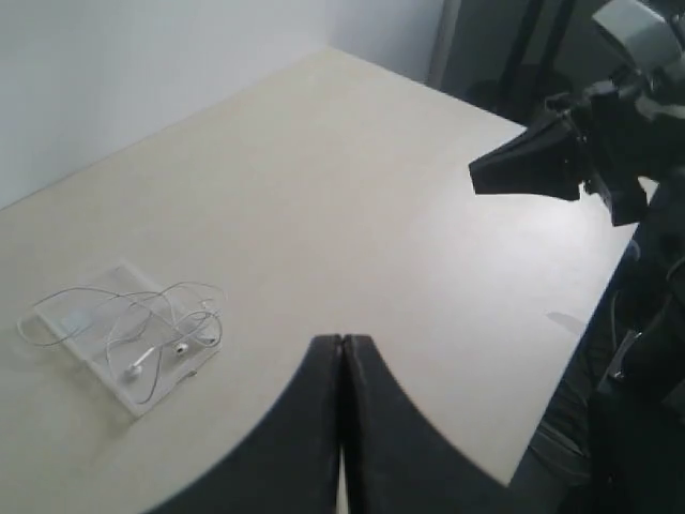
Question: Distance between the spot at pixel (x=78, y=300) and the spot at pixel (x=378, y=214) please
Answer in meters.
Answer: 0.406 meters

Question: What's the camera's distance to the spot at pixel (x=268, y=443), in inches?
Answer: 2.9 inches

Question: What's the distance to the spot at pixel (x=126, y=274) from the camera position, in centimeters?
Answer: 65.0 centimeters

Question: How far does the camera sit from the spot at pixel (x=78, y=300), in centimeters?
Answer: 61.6 centimeters

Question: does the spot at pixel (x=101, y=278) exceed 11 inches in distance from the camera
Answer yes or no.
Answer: Yes

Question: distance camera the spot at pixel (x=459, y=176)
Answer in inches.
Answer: 33.7 inches

